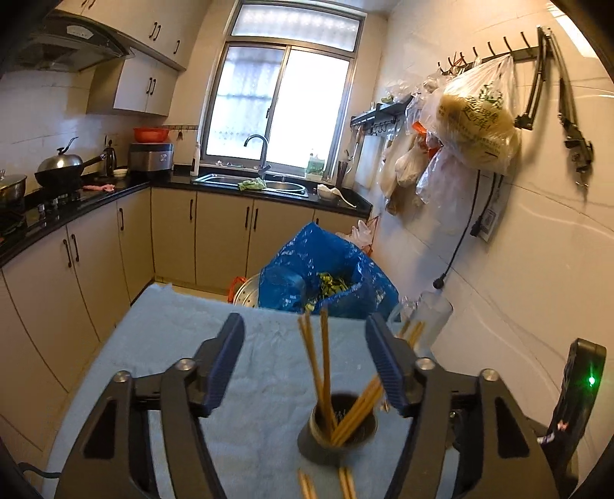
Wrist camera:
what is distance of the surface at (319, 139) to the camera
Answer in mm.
Around 1786 mm
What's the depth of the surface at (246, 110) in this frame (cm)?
Around 167.3 cm
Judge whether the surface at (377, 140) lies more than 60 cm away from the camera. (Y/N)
Y
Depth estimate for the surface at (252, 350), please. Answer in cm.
Around 40.9 cm
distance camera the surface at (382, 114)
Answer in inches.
Around 43.5 in
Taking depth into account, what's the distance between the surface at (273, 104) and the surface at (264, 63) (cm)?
Around 43.7 cm
